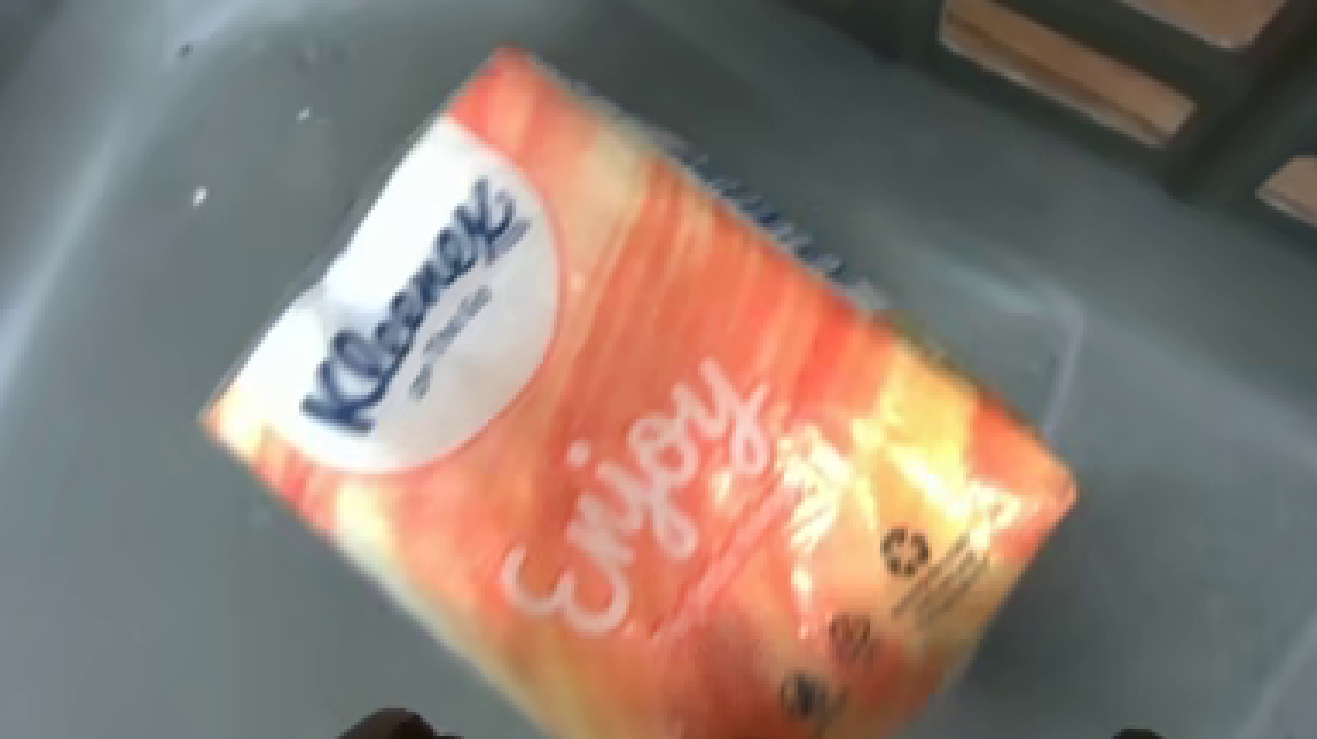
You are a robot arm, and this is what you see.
Input: Would you say the orange Kleenex pack @ (661, 476) is wider than 8 cm?
A) Yes B) No
Output: B)
Input: Need the orange Kleenex pack @ (661, 476)'s length.
A) 7.4 cm B) 16.2 cm C) 1.6 cm D) 3.4 cm
Output: A)
Input: Quick one: depth of the orange Kleenex pack @ (661, 476)?
A) 22.9 cm B) 48.9 cm C) 10.7 cm
Output: C)
